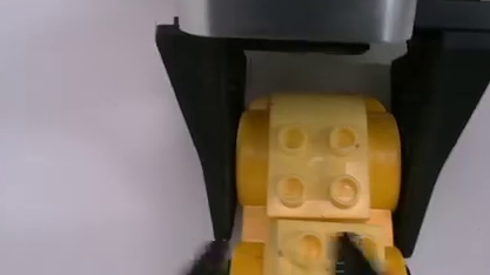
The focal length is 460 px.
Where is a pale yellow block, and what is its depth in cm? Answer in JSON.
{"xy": [317, 179], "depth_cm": 14.4}
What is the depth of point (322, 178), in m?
0.145
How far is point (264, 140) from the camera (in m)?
0.151
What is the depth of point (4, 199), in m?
0.186
